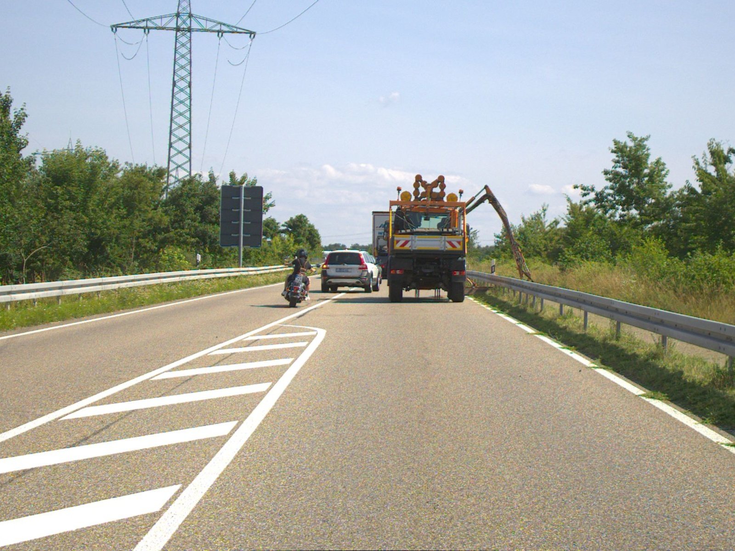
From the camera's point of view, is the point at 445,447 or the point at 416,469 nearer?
the point at 416,469

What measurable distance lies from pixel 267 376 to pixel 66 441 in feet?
20.5

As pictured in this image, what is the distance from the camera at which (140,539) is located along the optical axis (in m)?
8.30

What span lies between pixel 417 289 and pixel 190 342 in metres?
21.5

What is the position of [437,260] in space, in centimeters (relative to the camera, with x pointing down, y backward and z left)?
(-45, -4607, -206)

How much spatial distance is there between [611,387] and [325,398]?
11.3 feet

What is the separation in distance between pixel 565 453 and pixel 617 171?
57.5 meters

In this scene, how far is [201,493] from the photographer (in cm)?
972

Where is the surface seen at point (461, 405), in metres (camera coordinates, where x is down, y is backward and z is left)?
(1.25, -15.25, -0.91)

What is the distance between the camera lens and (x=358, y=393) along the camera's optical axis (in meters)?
16.4

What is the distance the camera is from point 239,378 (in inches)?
715

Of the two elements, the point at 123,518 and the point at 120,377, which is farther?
the point at 120,377

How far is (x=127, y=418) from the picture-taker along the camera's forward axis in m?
13.9

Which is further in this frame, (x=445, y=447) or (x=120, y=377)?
(x=120, y=377)

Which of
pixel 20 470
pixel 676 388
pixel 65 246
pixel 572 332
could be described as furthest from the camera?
pixel 65 246

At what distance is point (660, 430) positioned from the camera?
43.7 ft

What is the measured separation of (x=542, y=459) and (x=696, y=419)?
3.13 m

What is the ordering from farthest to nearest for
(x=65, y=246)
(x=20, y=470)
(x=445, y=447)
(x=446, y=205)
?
(x=65, y=246)
(x=446, y=205)
(x=445, y=447)
(x=20, y=470)

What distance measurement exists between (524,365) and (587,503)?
10819 mm

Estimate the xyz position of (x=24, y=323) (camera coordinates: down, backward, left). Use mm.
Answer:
(866, -28238, 6165)

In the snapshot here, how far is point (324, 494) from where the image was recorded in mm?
9834

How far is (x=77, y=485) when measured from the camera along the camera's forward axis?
9997 mm

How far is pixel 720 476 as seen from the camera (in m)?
10.6
